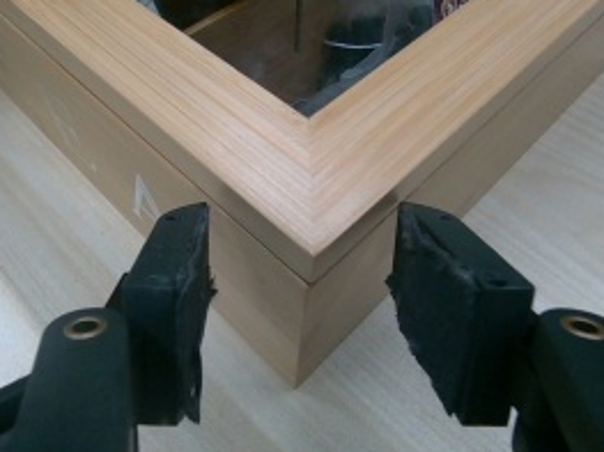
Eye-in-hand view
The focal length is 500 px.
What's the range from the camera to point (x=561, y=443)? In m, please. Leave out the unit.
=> 0.065
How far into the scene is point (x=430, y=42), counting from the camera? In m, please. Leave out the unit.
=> 0.122
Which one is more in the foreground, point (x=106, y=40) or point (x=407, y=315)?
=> point (x=407, y=315)
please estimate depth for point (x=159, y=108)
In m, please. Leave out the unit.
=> 0.105
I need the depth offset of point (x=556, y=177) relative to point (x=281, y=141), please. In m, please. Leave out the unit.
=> 0.112
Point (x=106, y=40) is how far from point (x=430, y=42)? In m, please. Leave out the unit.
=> 0.079
